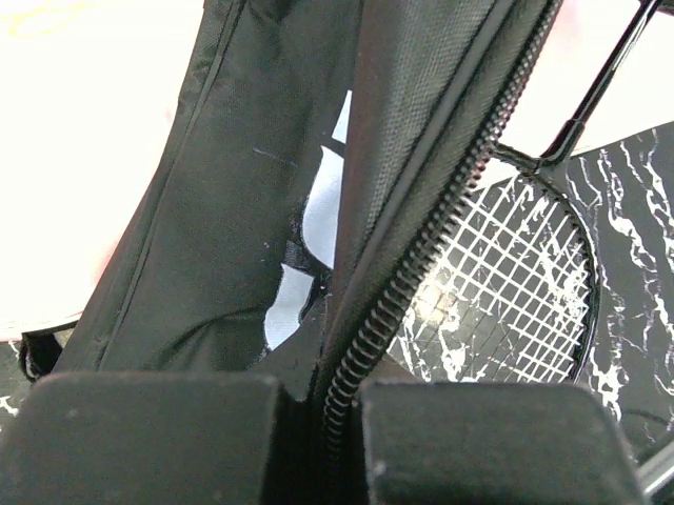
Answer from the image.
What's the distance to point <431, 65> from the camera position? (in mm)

About 64 millimeters

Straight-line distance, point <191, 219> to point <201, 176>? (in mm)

About 25 millimeters

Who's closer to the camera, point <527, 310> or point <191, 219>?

Point <191, 219>

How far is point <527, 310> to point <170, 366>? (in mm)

About 291 millimeters

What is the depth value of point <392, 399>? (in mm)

About 33 millimeters

